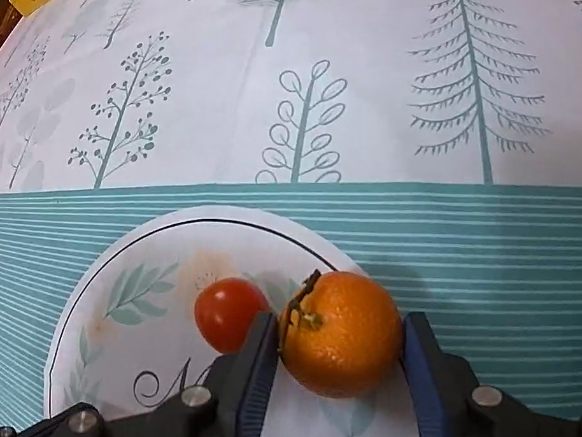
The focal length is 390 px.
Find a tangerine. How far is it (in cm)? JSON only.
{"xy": [339, 346], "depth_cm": 10.4}
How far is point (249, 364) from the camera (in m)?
0.091
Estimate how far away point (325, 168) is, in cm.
16.2
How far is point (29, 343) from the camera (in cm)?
16.8
